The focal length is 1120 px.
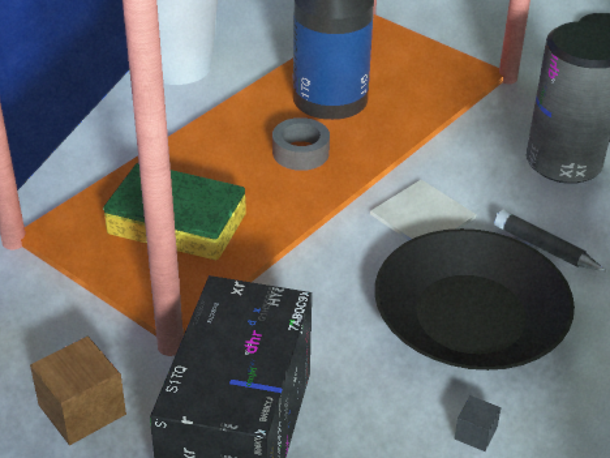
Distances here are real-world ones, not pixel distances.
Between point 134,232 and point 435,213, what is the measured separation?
0.781ft

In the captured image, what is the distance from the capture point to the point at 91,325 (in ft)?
2.646

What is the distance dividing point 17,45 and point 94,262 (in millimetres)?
661

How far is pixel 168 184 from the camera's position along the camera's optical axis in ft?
2.267

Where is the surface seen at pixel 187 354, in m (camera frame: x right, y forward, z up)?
(-0.071, 0.679, -0.075)

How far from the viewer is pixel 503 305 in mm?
821

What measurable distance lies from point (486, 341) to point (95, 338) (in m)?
0.276

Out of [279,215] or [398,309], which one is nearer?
[398,309]

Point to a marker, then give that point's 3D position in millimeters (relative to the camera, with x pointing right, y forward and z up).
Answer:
[545,240], at (186, 863, -9)

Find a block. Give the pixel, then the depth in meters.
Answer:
(78,389), 0.708 meters

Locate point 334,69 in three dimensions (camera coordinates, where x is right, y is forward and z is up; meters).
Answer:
(0.025, 0.952, 0.135)

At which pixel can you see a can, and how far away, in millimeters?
(576,101), 877 millimeters

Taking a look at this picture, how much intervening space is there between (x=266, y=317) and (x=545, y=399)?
205 mm

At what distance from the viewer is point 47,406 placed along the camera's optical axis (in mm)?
731

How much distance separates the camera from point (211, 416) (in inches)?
25.33

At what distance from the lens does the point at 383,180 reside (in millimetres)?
935

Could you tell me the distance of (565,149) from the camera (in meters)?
0.909

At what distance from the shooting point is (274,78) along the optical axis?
1.033 meters
